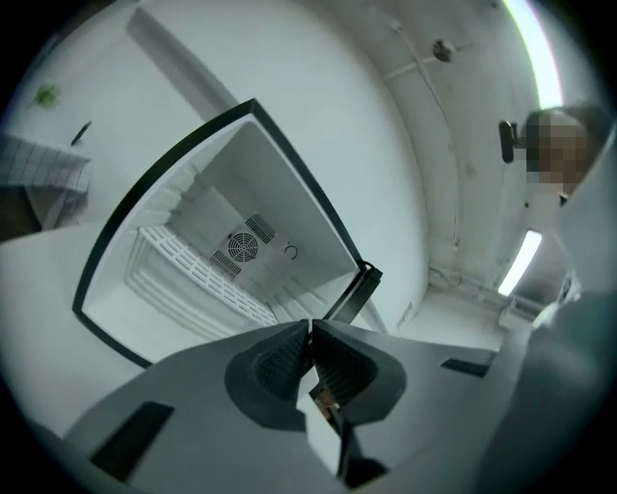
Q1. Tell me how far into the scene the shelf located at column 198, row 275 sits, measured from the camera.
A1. Approximately 22.2 cm.

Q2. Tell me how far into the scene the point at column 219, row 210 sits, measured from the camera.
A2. Approximately 33.7 cm.

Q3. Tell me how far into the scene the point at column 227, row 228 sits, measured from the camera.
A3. Approximately 35.7 cm.

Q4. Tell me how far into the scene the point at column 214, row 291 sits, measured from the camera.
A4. Approximately 22.8 cm.

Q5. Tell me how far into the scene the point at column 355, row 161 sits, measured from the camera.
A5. Approximately 94.2 cm.

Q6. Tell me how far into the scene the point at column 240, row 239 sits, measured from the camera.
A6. Approximately 37.9 cm.

